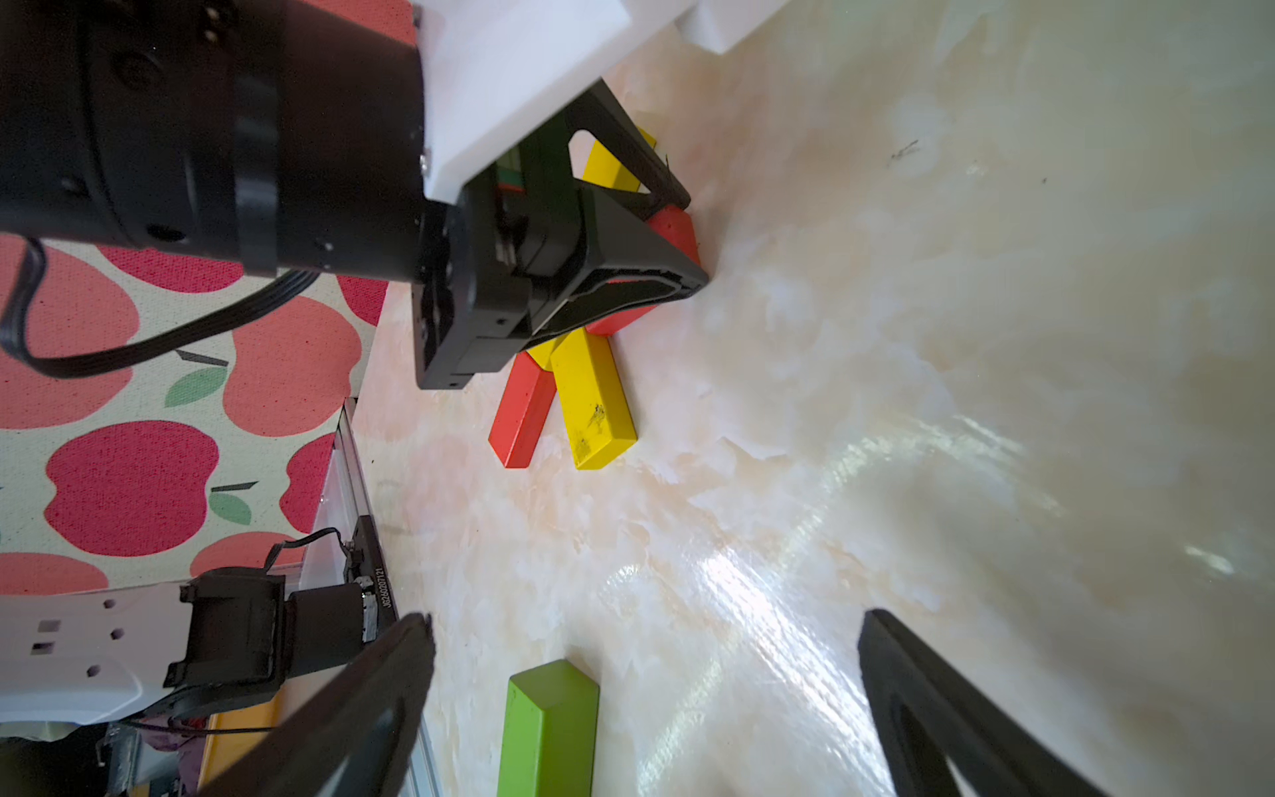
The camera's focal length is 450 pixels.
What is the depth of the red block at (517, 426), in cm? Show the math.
Real span ≈ 5.8 cm
Edge pixels: (504, 465), (538, 366)
Span in the image = √((538 − 504)² + (465 − 366)²) = 105 px
Distance from the camera = focal length × real span ÷ span in the image = 450 × 5.8 ÷ 105 = 24.9 cm
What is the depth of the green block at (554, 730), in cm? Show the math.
Real span ≈ 3.9 cm
Edge pixels: (504, 725), (595, 734)
Span in the image = √((595 − 504)² + (734 − 725)²) = 91 px
Distance from the camera = focal length × real span ÷ span in the image = 450 × 3.9 ÷ 91 = 19.3 cm
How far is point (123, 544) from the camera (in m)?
0.547
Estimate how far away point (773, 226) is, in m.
0.167
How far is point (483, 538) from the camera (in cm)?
28.9
